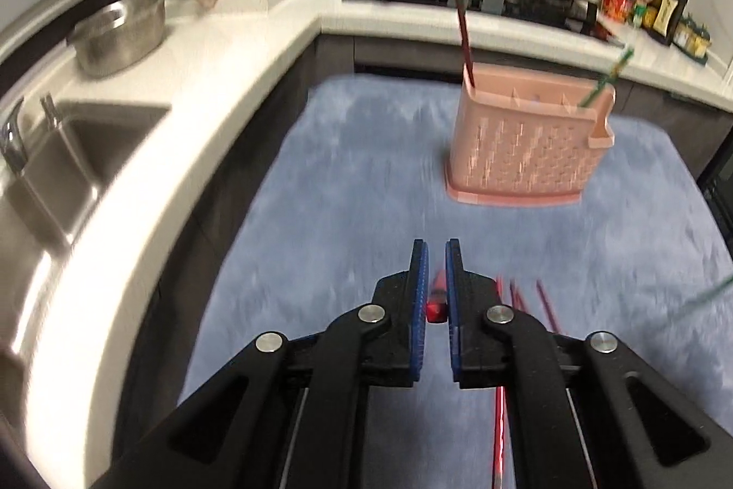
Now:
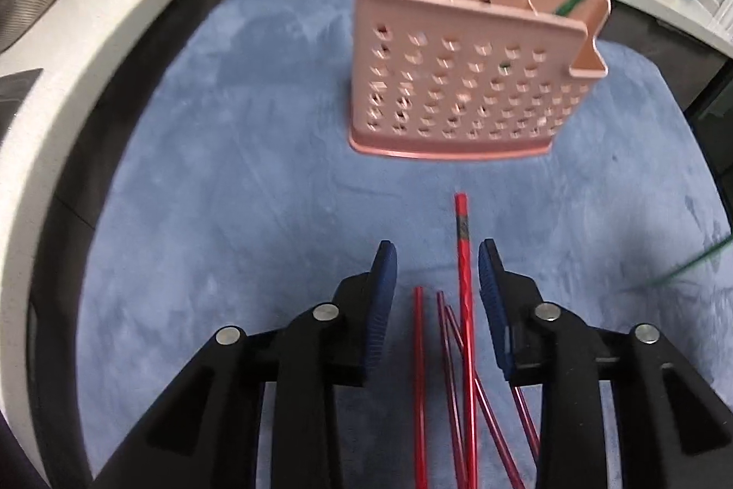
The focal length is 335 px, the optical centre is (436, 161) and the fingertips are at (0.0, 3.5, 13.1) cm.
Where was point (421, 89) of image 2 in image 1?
[500, 158]
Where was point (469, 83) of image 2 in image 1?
[529, 154]
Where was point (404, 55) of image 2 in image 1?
[491, 137]
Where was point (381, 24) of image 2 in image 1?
[478, 119]
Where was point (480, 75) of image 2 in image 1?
[535, 149]
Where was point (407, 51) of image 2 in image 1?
[494, 135]
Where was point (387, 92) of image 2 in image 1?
[478, 161]
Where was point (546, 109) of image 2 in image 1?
[576, 170]
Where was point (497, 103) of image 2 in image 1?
[545, 167]
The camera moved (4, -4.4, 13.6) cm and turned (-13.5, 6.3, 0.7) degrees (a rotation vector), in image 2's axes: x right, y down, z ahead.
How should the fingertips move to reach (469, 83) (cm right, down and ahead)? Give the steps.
Same point in image 1: (529, 154)
Lens distortion: too large to triangulate
Depth ≈ 21.0 cm
Right of the camera ≈ 2.2 cm
Down from the camera ≈ -5.0 cm
Offset = (right, down, depth) - fingertips = (2.2, -5.0, 21.0) - (0.0, 3.5, 13.1) = (2.2, -8.5, 7.9) cm
Between the fingers? no
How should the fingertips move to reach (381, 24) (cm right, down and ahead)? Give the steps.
Same point in image 1: (478, 119)
Lens distortion: too large to triangulate
Depth ≈ 16.7 cm
Right of the camera ≈ -2.9 cm
Down from the camera ≈ -7.3 cm
Offset = (right, down, depth) - fingertips = (-2.9, -7.3, 16.7) - (0.0, 3.5, 13.1) = (-2.9, -10.8, 3.6) cm
Between the fingers? no
